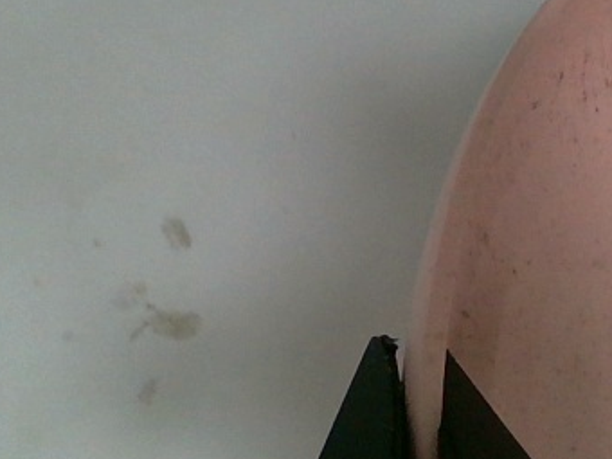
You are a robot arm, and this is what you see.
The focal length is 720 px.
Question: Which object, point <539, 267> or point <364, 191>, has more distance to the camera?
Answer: It's point <364, 191>.

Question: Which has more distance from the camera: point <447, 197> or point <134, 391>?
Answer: Point <134, 391>.

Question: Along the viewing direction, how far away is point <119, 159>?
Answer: It's roughly 25.6 cm from the lens.

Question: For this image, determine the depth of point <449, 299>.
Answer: Maybe 8.8 cm.

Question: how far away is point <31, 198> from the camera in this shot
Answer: I'd estimate 24.7 cm.

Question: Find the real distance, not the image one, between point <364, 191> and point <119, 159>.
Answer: The distance is about 8.8 cm.

